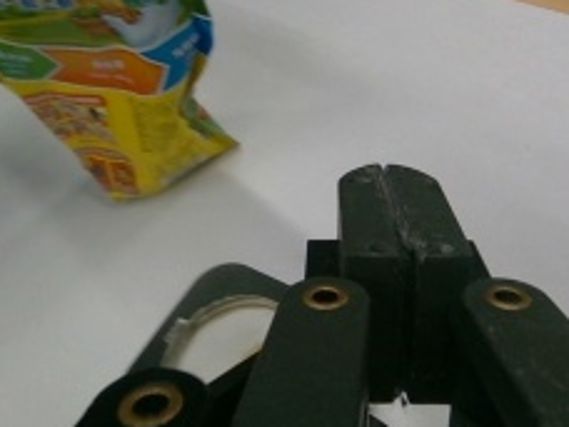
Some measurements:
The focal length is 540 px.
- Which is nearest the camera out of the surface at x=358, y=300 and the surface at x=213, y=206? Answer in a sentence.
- I'd say the surface at x=358, y=300.
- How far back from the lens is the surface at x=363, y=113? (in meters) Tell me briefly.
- 0.377 meters or so.
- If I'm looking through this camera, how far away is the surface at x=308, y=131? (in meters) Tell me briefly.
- 0.382 meters.
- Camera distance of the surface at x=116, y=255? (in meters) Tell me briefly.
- 0.368 meters from the camera.
